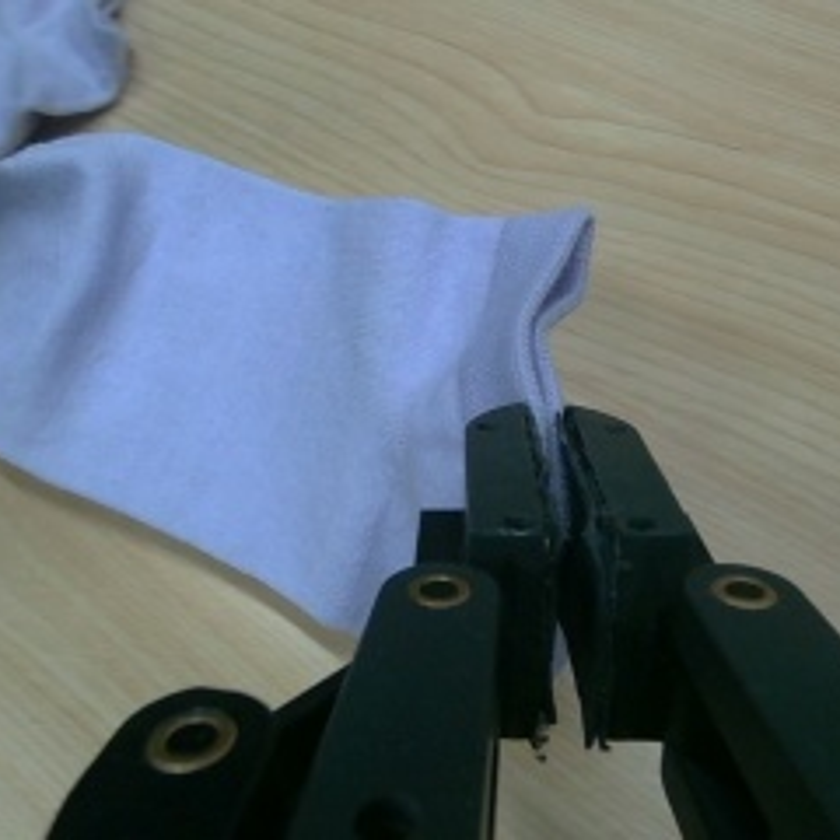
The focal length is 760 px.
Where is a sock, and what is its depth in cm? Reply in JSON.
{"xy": [225, 344], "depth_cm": 17.9}
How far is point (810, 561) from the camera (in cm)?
15.5
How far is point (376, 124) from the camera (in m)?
0.231
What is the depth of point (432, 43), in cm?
24.7
